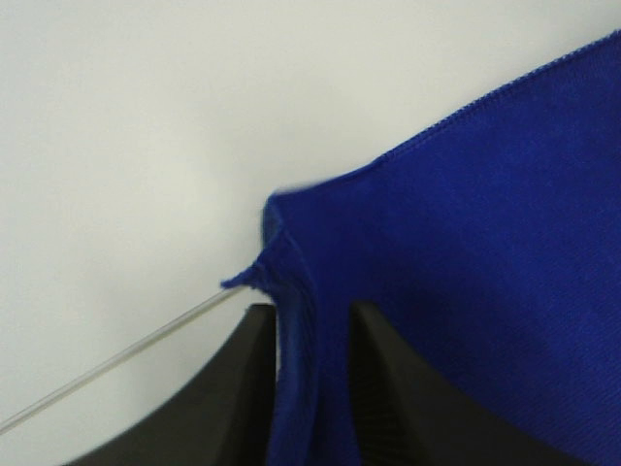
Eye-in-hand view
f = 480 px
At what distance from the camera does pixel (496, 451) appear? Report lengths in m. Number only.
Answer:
0.061
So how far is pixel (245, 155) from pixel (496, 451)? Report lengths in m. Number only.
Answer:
0.179
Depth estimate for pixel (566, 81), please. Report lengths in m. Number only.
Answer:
0.204
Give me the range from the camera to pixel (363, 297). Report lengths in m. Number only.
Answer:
0.184
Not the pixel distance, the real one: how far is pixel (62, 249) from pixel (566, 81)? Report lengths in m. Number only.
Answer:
0.232
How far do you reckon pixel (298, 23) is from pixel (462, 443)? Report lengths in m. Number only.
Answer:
0.228
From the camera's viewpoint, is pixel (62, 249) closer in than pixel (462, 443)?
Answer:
Nope
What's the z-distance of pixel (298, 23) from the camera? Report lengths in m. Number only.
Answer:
0.251
